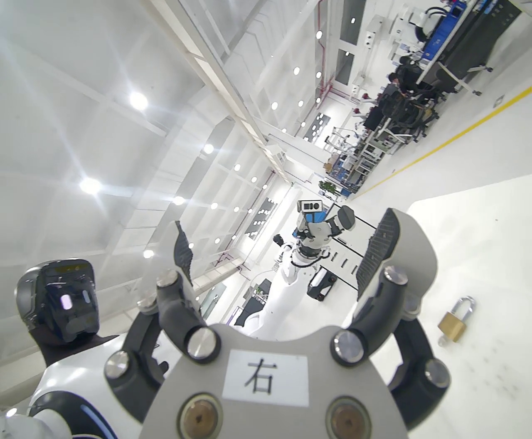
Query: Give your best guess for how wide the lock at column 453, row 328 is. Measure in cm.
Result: About 3.8 cm.
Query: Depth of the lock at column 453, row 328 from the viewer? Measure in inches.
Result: That's 12.1 in.
